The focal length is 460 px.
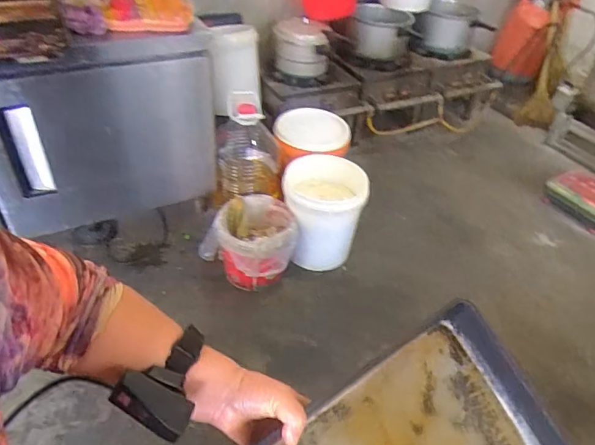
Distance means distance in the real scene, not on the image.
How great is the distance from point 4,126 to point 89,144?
28.9 cm

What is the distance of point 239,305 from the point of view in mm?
1650

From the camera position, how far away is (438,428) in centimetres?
56.6

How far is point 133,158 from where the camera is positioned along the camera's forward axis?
1652mm

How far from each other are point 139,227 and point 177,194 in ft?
0.672

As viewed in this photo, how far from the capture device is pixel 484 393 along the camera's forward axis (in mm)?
609

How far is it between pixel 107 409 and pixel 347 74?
1746 mm

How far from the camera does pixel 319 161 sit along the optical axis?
1695mm

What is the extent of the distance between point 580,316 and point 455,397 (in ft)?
4.883

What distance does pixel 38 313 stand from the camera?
1.037 feet

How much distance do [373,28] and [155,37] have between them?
125.1cm

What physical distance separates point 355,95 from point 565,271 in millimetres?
1216

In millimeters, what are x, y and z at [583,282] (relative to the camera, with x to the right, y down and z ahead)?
(1206, 254, 1936)

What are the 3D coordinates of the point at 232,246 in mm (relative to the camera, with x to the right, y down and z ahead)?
(-217, 79, 1530)

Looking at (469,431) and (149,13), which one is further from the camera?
(149,13)

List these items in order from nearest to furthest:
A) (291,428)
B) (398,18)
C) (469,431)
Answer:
(291,428)
(469,431)
(398,18)

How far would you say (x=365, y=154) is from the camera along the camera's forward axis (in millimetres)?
2533

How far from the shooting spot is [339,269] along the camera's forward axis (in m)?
1.851

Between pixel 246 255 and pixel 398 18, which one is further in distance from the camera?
pixel 398 18

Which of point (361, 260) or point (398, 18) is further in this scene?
point (398, 18)

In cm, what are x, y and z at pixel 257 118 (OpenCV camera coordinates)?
(-14.4, -37.4, 164.4)

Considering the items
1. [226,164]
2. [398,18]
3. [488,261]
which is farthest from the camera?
[398,18]

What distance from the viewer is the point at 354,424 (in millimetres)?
523
